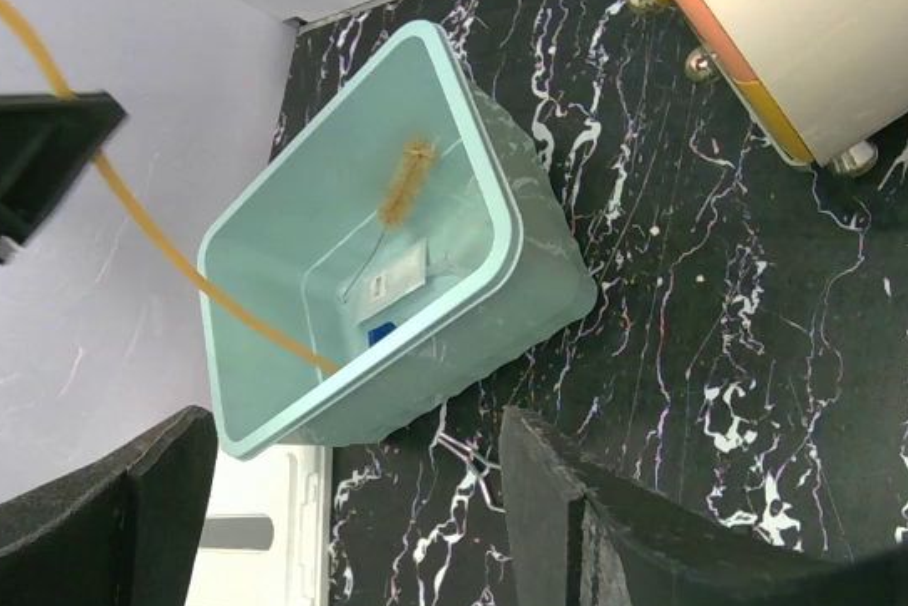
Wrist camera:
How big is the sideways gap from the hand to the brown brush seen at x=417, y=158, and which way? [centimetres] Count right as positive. 3.4
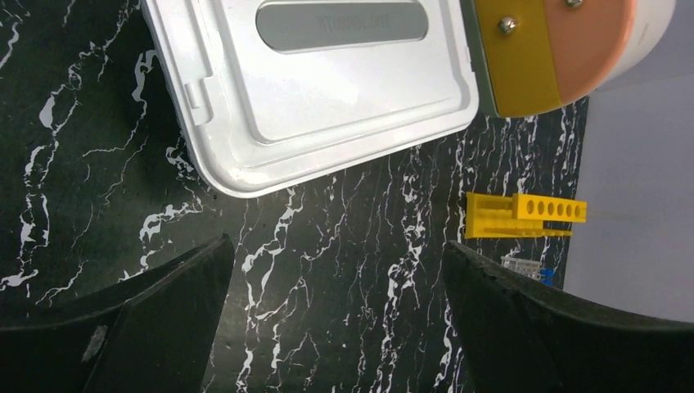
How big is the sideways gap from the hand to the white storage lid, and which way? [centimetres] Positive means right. -1.5
